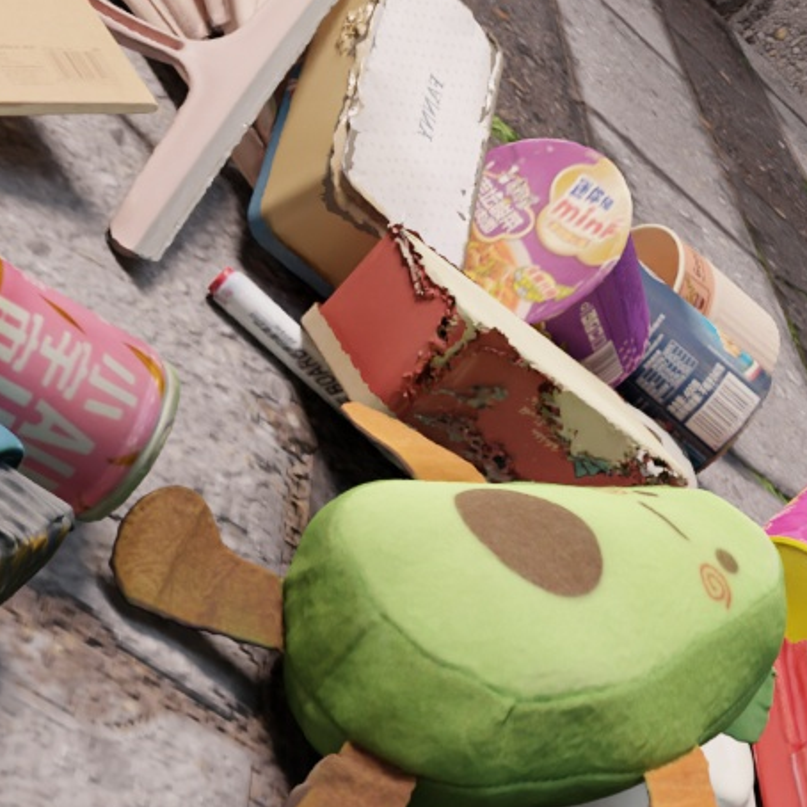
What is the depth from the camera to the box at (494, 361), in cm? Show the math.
Opposite edges: (380, 239), (694, 485)
Actual span across the line of sight ≈ 16.8 cm
Apparent span = sqrt((694 - 380)^2 + (485 - 239)^2) = 399 px
Focal length ≈ 1630 px
Distance from the camera = focal length * actual span / apparent span = 1630 * 16.8 / 399 = 68.6 cm
